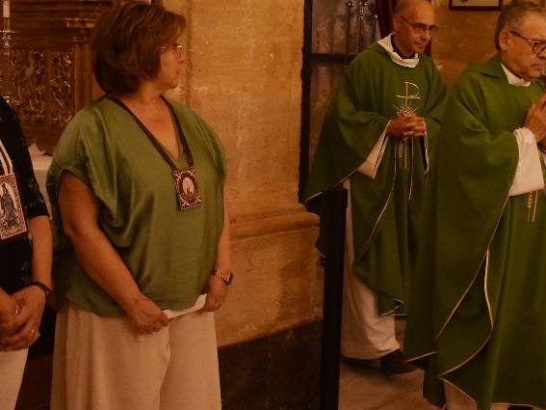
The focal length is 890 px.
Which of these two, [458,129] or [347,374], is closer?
[458,129]

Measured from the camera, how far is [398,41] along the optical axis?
4.53 m

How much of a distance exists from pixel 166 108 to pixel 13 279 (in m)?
0.71

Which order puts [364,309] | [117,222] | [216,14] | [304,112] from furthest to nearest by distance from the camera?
[304,112] > [364,309] > [216,14] > [117,222]

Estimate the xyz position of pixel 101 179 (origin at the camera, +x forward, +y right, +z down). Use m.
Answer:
(2.45, -0.46, -0.07)

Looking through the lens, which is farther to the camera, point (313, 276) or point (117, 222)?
point (313, 276)

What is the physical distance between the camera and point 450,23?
5737mm

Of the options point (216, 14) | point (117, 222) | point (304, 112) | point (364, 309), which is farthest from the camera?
point (304, 112)

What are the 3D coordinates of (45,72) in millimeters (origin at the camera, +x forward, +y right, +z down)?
(3623, -910, -533)

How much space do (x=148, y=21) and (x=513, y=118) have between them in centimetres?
165

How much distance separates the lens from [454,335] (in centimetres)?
348

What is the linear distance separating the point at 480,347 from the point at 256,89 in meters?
1.33

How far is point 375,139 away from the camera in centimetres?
431

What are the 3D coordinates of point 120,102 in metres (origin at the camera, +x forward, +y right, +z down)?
(2.54, -0.43, -0.29)

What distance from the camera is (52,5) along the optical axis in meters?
3.52

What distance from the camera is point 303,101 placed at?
21.2 ft

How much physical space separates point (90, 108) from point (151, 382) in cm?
80

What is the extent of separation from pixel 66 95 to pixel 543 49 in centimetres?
188

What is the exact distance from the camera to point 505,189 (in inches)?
131

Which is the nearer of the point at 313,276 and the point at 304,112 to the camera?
the point at 313,276

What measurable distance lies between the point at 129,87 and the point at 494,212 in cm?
154

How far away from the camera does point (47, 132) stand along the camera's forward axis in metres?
3.63

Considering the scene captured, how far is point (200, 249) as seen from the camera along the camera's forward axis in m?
2.62
